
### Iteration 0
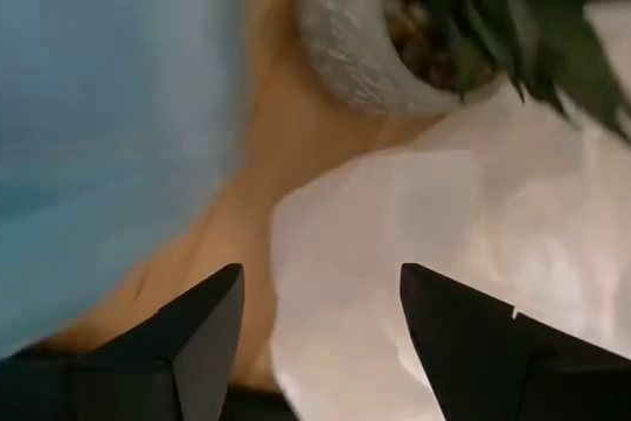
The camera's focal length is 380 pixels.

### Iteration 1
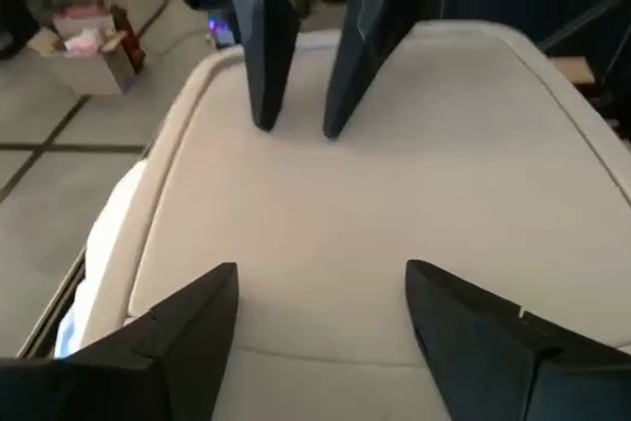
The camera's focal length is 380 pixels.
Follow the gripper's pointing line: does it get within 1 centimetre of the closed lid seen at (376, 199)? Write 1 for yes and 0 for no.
0

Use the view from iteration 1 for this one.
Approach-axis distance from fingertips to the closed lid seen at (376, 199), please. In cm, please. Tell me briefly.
3.2 centimetres from the fingertips.

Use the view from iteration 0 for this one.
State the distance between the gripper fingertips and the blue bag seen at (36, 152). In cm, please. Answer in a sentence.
It measures 13.9 centimetres.

